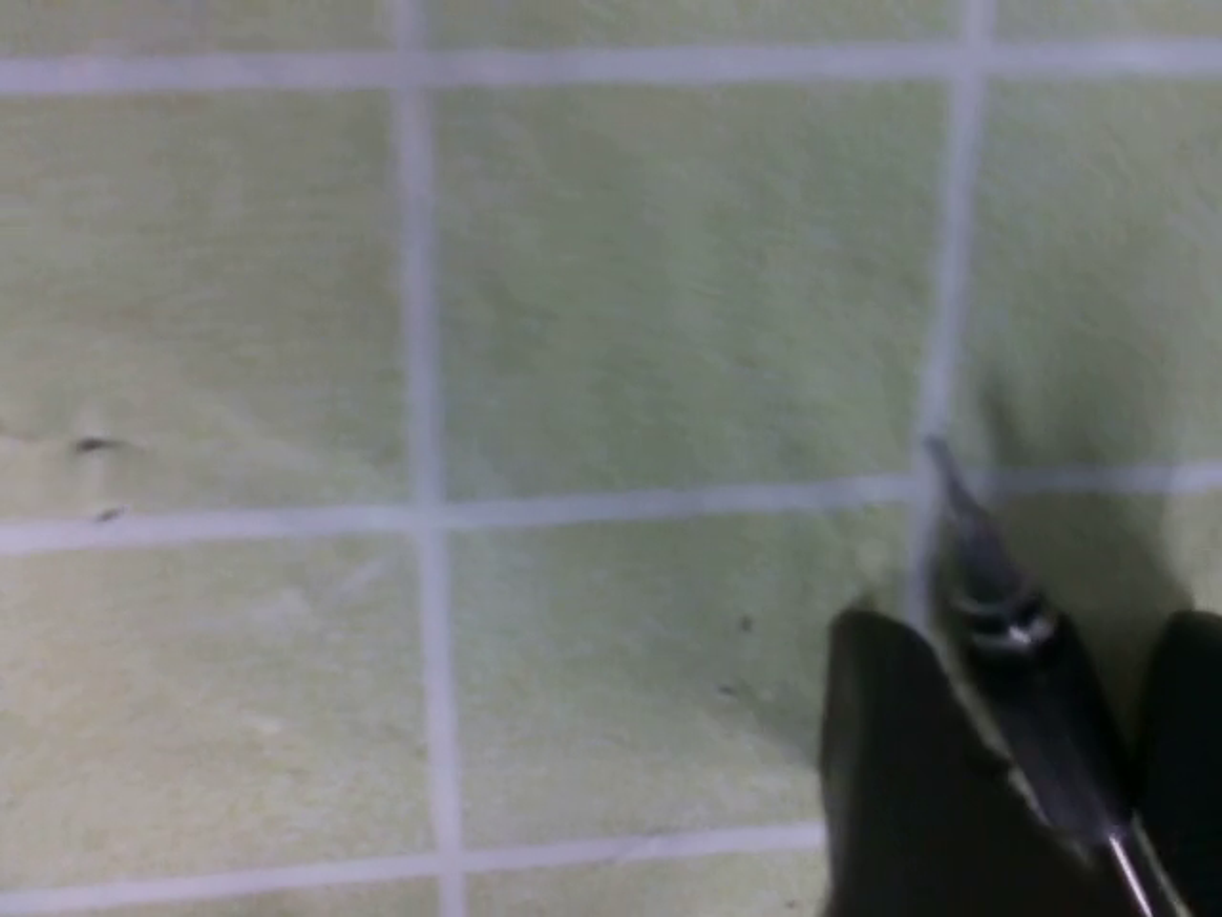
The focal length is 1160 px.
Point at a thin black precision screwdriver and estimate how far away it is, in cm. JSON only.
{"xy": [1024, 654], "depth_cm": 11.7}
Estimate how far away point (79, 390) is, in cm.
11.4
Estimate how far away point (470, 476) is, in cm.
11.9
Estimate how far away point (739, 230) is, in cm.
11.3
